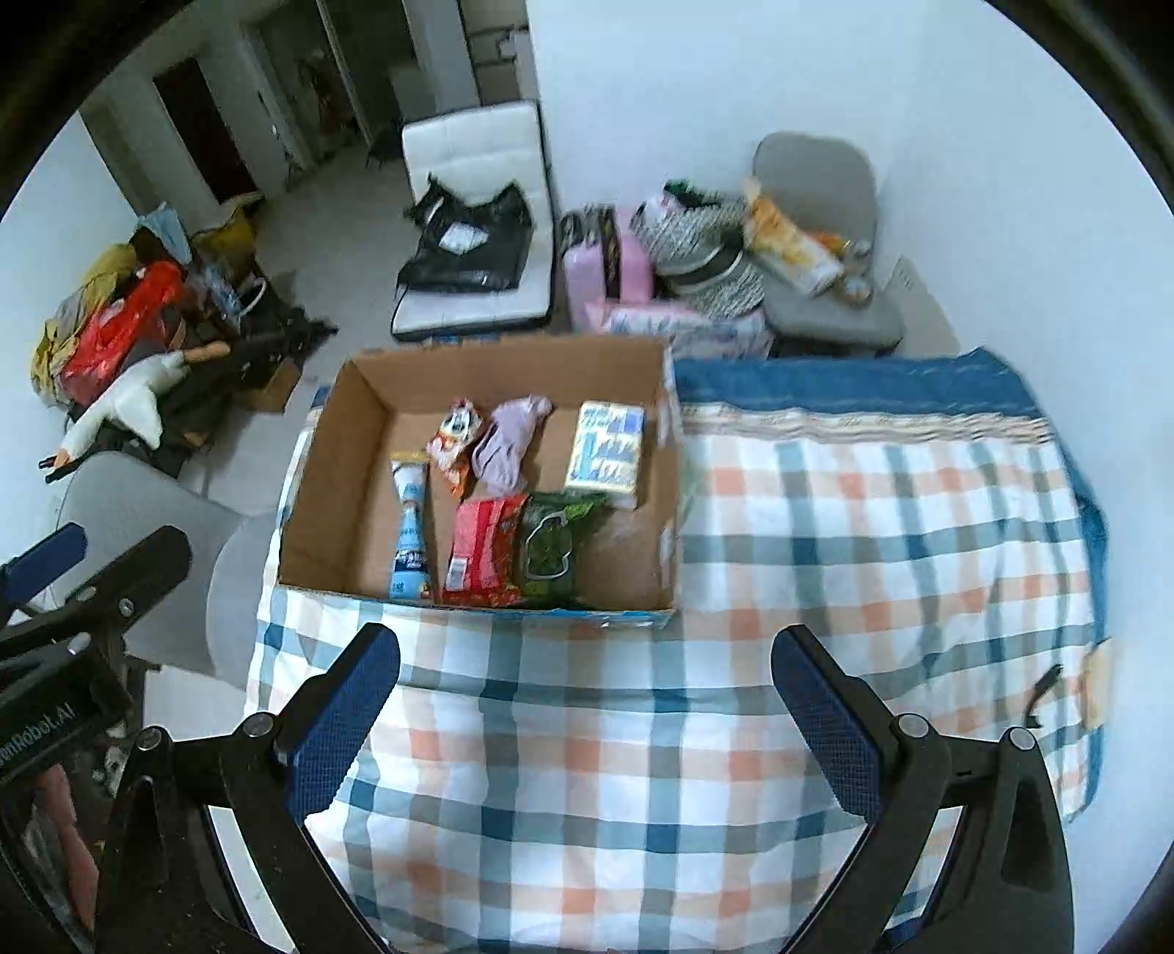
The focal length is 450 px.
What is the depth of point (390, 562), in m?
0.439
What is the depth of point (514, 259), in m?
1.083
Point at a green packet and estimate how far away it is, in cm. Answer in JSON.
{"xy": [556, 521], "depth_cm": 39.9}
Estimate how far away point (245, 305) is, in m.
1.536
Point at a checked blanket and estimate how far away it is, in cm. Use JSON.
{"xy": [572, 787], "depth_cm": 33.7}
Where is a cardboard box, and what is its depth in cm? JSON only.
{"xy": [389, 402], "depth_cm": 50.1}
